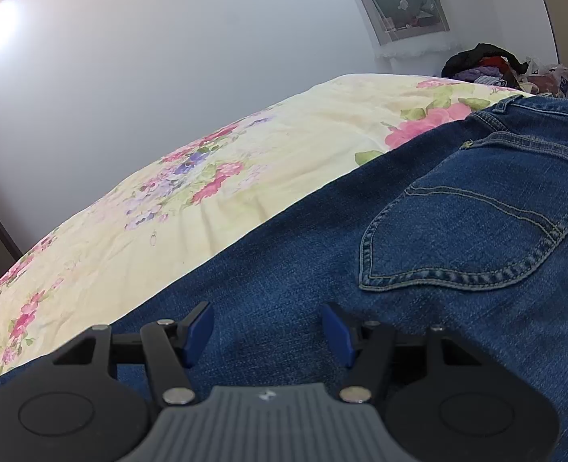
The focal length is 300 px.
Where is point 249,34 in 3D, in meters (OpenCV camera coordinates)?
(-0.224, -1.368, 1.779)

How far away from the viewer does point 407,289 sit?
0.521ft

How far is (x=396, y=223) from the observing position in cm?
20.9

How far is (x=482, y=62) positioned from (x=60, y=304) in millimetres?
2928

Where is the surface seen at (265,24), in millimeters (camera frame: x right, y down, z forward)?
(-112, -1450, 1775)

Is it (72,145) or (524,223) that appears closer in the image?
(524,223)

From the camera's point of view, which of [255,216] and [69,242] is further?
[69,242]

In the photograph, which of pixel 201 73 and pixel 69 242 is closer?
pixel 69 242

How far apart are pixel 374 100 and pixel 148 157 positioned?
72.53 inches

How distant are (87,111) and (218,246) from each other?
211.3 cm

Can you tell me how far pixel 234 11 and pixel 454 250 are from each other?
2205 millimetres

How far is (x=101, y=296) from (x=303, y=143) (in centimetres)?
37.6

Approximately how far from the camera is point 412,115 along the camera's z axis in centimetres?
40.5

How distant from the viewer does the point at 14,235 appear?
189.1 centimetres

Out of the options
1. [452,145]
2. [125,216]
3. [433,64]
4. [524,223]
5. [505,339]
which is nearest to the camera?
[505,339]

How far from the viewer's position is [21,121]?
1.57m

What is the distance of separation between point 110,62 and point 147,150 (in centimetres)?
72.8

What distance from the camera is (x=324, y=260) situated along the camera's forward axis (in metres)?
0.21

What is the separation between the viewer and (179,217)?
44.6 cm

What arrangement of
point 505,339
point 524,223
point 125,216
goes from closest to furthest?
point 505,339
point 524,223
point 125,216

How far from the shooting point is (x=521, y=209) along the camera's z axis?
0.503 ft

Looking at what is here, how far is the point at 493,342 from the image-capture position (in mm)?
105

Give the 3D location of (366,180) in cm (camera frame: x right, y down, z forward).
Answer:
(7.0, -4.2, 24.7)
